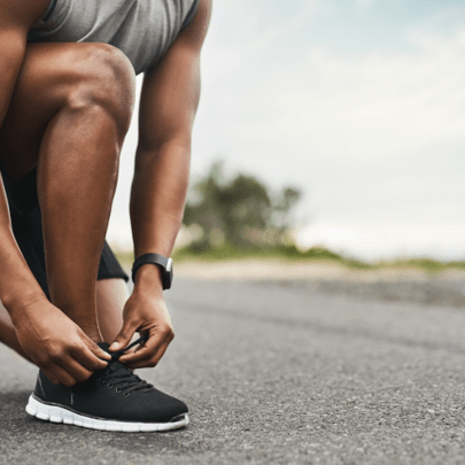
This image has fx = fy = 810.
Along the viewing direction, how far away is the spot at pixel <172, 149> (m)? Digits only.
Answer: 1.57
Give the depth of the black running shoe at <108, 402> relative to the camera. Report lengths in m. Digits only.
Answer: 1.30
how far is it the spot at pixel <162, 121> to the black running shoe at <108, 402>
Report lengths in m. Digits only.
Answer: 0.58
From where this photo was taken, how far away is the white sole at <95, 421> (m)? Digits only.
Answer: 1.31
